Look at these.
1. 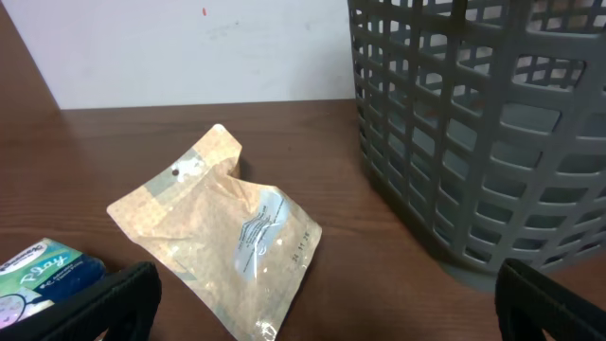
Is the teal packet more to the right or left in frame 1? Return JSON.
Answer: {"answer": "left"}
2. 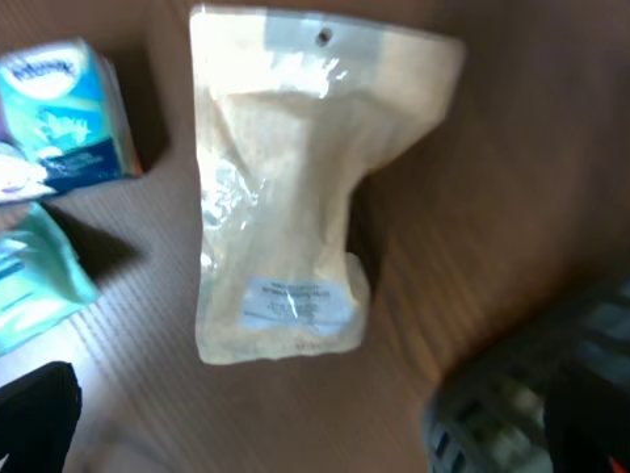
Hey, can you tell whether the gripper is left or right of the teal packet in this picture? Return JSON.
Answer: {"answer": "right"}
